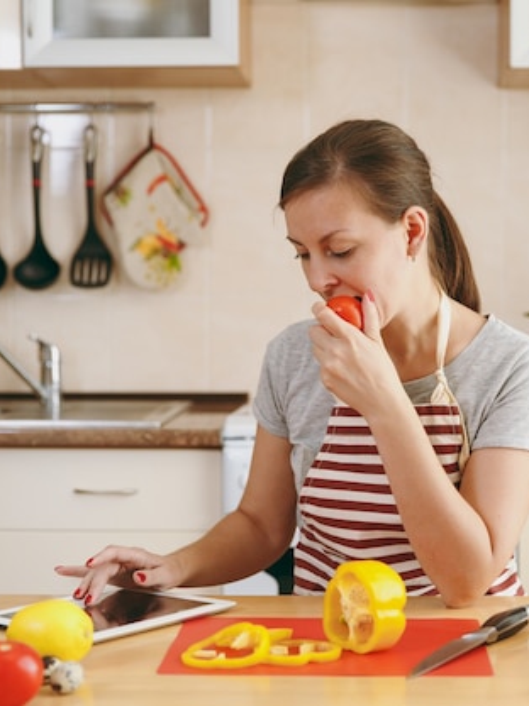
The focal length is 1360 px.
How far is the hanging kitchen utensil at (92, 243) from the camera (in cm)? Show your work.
Edge pixels: (96, 128), (81, 288)
True size ≈ 38.3 cm
Size in pixels = √((96 − 81)² + (288 − 128)²) = 161 px
Distance = focal length × true size / size in pixels = 1360 × 38.3 / 161 = 323.5 cm
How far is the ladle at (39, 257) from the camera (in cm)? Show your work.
Edge pixels: (44, 129), (25, 288)
True size ≈ 38.2 cm
Size in pixels = √((44 − 25)² + (288 − 129)²) = 160 px
Distance = focal length × true size / size in pixels = 1360 × 38.2 / 160 = 324.7 cm
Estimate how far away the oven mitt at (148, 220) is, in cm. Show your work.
Edge pixels: (188, 177), (119, 263)
True size ≈ 26.1 cm
Size in pixels = √((188 − 119)² + (263 − 177)²) = 110 px
Distance = focal length × true size / size in pixels = 1360 × 26.1 / 110 = 322.7 cm
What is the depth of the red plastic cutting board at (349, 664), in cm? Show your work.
Edge pixels: (167, 647), (486, 649)
True size ≈ 29.8 cm
Size in pixels = √((486 − 167)² + (649 − 647)²) = 319 px
Distance = focal length × true size / size in pixels = 1360 × 29.8 / 319 = 127.0 cm
